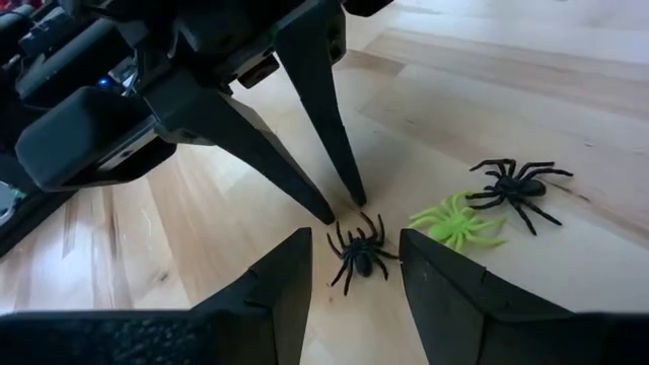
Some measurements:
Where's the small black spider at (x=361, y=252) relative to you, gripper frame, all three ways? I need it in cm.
Right 0.3cm, down 1.2cm, forward 1.4cm

